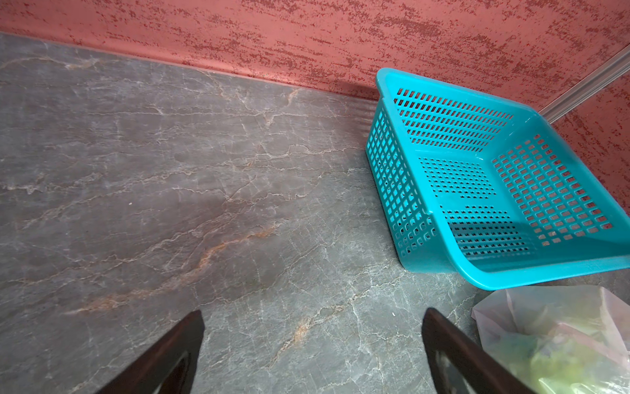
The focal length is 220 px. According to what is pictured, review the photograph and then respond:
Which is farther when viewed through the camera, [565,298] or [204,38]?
[204,38]

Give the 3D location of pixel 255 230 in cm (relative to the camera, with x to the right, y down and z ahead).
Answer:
(-6.4, 3.7, 24.6)

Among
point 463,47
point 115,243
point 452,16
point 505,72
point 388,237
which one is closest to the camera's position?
point 115,243

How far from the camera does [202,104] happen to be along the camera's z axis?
307 millimetres

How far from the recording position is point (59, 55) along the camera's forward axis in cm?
27.5

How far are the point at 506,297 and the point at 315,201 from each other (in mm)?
258

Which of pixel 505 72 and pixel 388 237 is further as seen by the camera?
pixel 505 72

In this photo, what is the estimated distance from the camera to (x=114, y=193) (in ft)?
0.721

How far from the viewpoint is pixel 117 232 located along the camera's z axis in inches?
8.08

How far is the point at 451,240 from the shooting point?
0.192 m

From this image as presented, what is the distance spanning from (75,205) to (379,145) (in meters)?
0.337

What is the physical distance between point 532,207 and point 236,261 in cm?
48.6

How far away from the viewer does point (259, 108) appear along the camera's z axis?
0.338 m

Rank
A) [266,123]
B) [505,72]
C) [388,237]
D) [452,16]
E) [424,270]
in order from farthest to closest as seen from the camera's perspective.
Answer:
[505,72]
[452,16]
[266,123]
[388,237]
[424,270]

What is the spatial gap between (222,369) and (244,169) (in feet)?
0.626

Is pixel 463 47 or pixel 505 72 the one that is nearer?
pixel 463 47

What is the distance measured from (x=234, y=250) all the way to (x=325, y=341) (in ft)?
0.403

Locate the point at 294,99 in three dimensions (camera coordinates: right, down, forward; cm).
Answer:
(-3.1, -15.1, 37.2)

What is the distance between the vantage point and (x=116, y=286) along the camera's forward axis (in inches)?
7.34

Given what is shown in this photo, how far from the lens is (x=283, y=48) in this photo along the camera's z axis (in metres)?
0.362

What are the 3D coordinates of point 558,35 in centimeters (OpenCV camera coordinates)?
(47.3, -28.7, 42.5)

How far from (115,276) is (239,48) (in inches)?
13.03

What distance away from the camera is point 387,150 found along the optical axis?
0.285 meters
